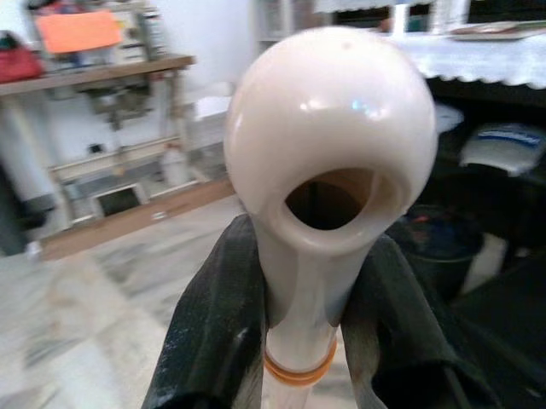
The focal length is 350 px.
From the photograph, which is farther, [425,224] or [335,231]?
[425,224]

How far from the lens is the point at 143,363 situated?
99.8cm

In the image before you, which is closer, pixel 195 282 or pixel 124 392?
pixel 195 282

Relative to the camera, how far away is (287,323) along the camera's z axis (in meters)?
0.080

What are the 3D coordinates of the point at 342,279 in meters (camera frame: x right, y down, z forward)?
(0.013, 0.014, 0.067)

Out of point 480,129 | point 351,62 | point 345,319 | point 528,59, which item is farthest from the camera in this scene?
point 480,129

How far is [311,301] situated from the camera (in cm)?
7.1

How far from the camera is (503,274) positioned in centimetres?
87.9

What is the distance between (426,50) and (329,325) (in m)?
1.155

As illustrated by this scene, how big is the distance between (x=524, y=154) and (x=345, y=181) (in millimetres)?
1063

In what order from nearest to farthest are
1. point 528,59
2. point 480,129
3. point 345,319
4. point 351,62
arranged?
point 351,62, point 345,319, point 528,59, point 480,129

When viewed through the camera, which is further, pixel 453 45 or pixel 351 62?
pixel 453 45

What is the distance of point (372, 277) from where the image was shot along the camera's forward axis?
0.226ft

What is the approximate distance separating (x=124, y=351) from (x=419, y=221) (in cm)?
96.1

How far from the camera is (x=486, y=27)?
95.5 centimetres

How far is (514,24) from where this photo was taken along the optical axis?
992mm

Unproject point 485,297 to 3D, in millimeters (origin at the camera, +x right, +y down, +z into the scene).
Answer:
(503, 215, 822)

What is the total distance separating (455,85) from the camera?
986 mm

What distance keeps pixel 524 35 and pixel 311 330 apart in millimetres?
1093

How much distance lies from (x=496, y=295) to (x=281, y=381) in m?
0.911

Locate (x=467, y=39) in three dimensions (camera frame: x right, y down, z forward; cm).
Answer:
(53.1, -46.5, 93.8)

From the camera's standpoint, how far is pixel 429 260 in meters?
0.896

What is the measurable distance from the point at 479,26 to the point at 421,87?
120.8 centimetres
